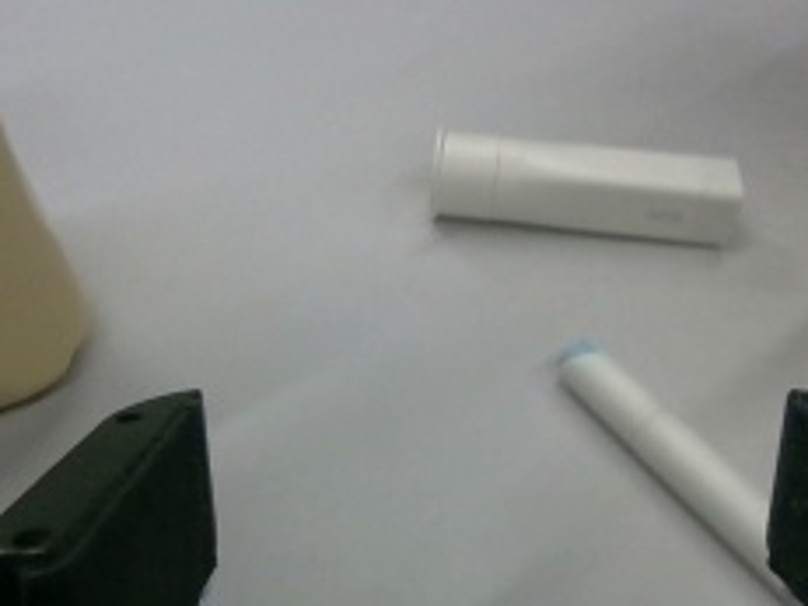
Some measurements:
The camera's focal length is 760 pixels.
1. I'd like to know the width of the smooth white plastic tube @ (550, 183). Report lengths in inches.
0.9in
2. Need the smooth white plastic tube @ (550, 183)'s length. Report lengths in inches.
3.4in
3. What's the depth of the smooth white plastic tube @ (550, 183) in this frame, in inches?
8.6in
